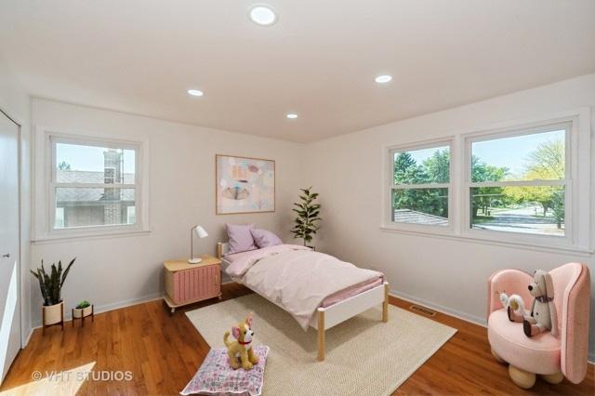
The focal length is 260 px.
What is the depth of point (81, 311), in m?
2.676
